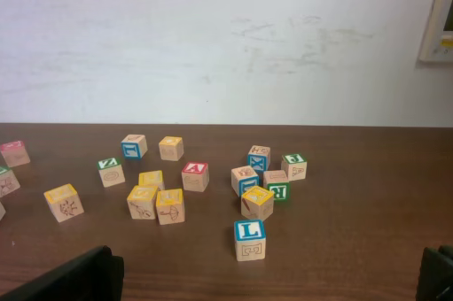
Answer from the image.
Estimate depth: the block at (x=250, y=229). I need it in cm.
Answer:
About 30.4 centimeters
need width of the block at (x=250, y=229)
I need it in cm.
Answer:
About 3.1 centimeters
